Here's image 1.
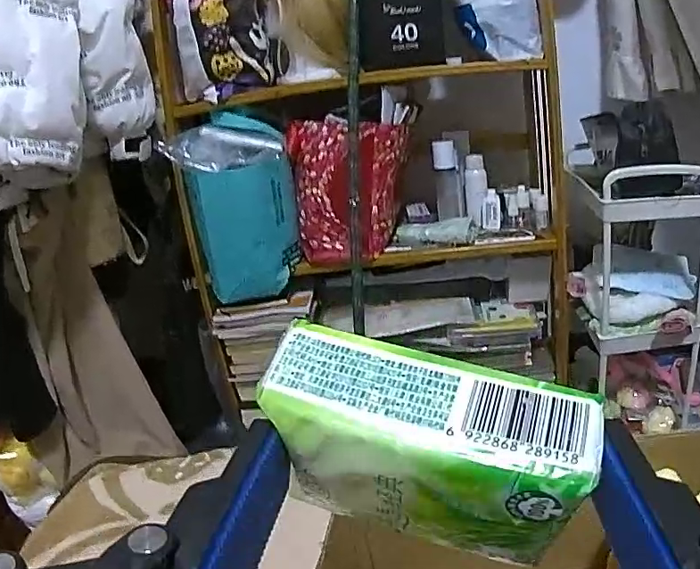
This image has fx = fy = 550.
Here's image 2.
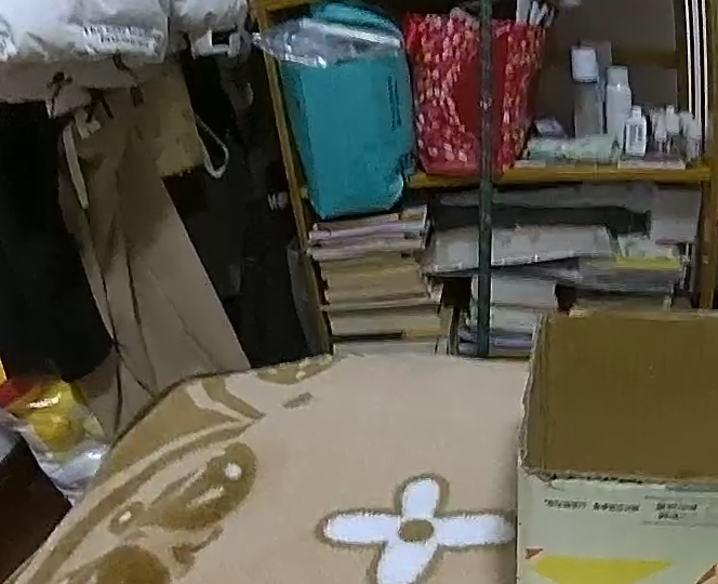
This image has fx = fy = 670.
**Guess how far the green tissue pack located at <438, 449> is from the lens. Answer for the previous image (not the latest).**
~10.3 centimeters

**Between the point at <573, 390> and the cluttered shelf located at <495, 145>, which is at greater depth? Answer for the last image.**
the cluttered shelf located at <495, 145>

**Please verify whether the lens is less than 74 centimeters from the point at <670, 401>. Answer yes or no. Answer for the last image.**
yes

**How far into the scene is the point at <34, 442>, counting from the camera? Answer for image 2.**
~109.2 centimeters

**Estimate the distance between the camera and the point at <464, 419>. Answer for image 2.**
~46.9 centimeters

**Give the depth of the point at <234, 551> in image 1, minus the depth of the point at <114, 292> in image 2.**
-98.9 centimeters

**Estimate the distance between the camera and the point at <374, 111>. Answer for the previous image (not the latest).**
~92.5 centimeters

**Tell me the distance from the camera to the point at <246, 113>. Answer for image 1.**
~94.7 centimeters

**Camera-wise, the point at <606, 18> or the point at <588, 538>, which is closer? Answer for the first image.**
the point at <588, 538>

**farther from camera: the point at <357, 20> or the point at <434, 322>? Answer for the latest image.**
the point at <434, 322>

